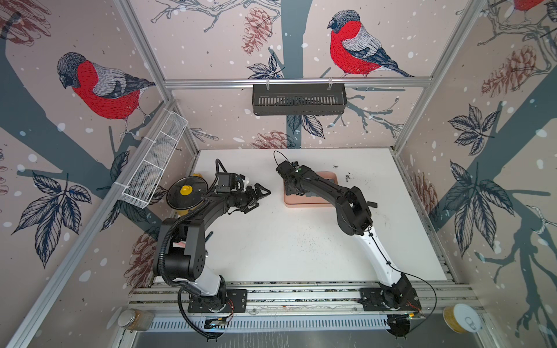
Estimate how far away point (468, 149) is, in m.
0.74
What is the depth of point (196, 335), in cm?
68.7
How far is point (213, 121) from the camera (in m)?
1.10
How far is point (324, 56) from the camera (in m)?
0.89
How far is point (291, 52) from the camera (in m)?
0.88
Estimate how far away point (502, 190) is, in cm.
62.3
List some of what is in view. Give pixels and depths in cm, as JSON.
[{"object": "black eraser", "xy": [371, 204], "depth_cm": 100.2}, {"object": "pink plastic storage tray", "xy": [298, 200], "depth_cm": 100.2}, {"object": "yellow tape roll", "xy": [460, 318], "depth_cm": 67.0}, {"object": "white wire mesh shelf", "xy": [141, 188], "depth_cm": 80.2}, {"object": "black hanging wire basket", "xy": [276, 101], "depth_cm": 107.6}, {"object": "yellow electric cooking pot", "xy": [184, 193], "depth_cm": 88.5}]
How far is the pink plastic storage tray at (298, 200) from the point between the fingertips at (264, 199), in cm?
18.4
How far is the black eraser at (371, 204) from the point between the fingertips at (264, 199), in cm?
51.0
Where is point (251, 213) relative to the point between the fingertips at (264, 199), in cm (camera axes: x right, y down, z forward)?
-5.2, 6.1, -1.3
